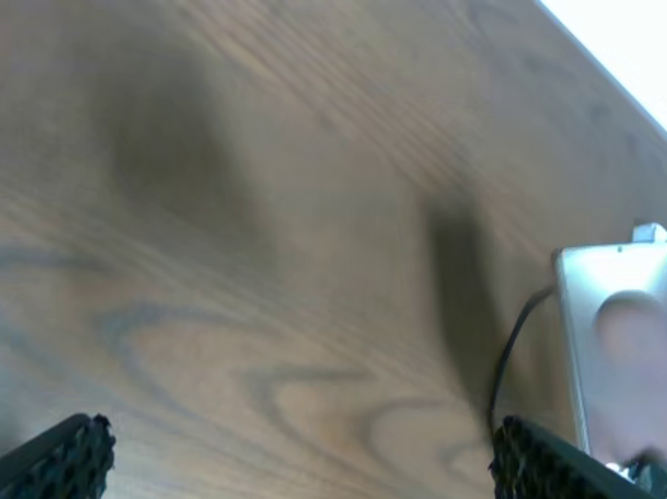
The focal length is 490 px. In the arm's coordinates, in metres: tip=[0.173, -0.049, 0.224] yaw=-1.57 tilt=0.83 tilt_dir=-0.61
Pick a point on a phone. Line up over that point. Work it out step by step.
Phone: pixel (640, 409)
Spot straight below the gripper: (90, 392)
Error right in the image: about 0.251 m
Error up in the image: about -0.006 m
Image right, in the arm's axes = (cos(yaw), sin(yaw)) = (cos(-1.57), sin(-1.57)) = (0.001, -1.000)
Image up, in the arm's axes = (-sin(yaw), cos(yaw)) = (1.000, 0.001)
Move = error right * image right + error up * image up = 0.251 * (0.001, -1.000) + (-0.006) * (1.000, 0.001) = (-0.006, -0.251) m
New position = tip + move = (0.173, -0.049) + (-0.006, -0.251) = (0.167, -0.300) m
Length of the move = sqrt((-0.006)^2 + (-0.251)^2) = 0.251 m
Lined up before the move (within 0.02 m)? 0.251 >= 0.02, so no
